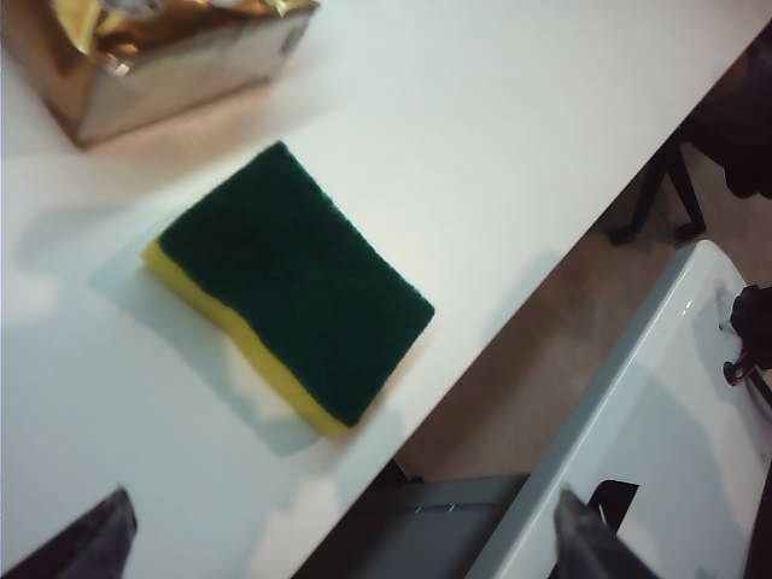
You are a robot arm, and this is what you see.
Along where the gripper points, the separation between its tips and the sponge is 127 millimeters.
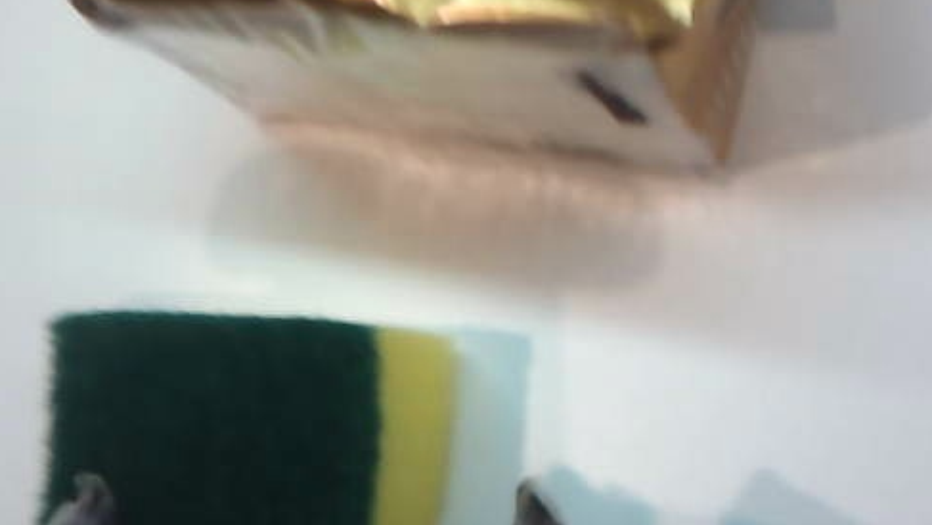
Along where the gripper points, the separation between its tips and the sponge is 31 millimeters.
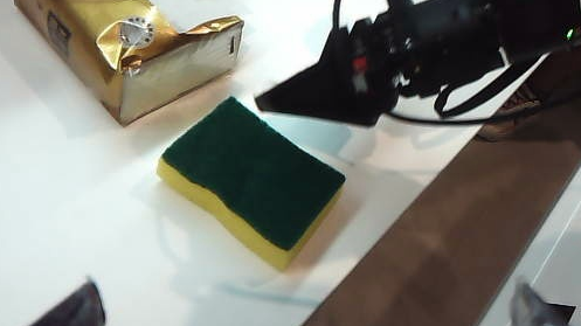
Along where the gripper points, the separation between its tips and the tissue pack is 250 millimeters.
